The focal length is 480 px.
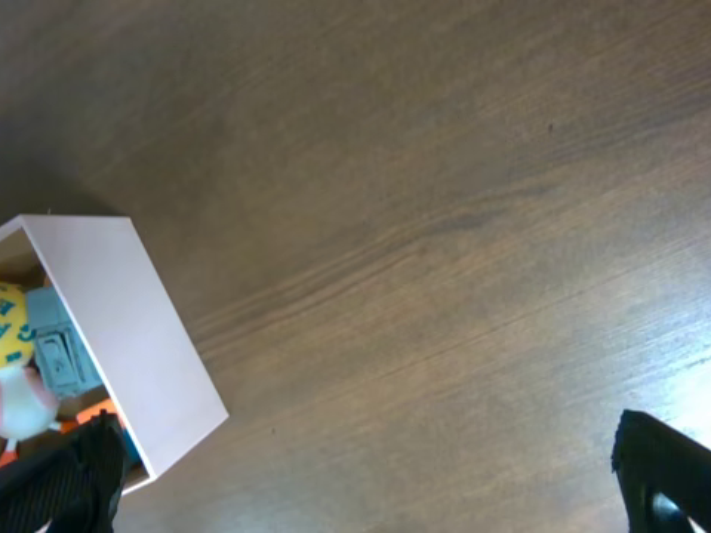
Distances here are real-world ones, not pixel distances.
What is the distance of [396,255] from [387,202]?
0.04 m

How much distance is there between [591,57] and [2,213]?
0.50m

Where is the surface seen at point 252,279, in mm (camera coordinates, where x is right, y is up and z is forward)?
(-82, -10, 385)

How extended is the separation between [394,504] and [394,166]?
10.30 inches

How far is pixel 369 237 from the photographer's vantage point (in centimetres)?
36.4

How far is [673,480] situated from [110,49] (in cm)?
46.0

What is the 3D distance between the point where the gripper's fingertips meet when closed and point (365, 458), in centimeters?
30.6

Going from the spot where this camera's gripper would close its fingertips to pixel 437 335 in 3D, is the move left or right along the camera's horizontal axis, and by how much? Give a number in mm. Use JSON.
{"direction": "right", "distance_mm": 61}

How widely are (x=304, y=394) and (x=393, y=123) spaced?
0.22 meters

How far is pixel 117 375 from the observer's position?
0.31 m

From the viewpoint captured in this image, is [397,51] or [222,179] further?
[222,179]

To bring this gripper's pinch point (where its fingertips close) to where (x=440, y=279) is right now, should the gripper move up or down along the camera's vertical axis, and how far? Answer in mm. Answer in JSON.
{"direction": "up", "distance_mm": 25}

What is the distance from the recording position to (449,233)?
35.2cm

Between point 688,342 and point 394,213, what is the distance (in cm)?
22.2

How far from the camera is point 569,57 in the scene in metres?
0.33

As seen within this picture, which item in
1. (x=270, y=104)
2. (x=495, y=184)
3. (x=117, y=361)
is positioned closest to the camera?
(x=117, y=361)

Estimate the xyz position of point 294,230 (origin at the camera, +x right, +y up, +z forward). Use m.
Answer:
(-0.048, 0.028, 0.375)

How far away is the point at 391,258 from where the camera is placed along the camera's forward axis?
0.36 metres

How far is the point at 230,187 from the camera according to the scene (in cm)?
38.3

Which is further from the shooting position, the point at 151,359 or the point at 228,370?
the point at 228,370

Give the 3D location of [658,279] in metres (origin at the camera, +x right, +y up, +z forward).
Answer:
(0.209, -0.009, 0.327)

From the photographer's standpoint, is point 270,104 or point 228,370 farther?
point 228,370

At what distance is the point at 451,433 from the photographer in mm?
364

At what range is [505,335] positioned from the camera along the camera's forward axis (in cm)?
35.0

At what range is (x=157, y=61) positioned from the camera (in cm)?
38.7

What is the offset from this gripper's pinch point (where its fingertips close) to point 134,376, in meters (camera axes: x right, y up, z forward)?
(-0.148, -0.039, 0.225)

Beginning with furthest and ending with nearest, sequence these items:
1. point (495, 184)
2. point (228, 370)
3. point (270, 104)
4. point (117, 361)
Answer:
point (228, 370) → point (270, 104) → point (495, 184) → point (117, 361)
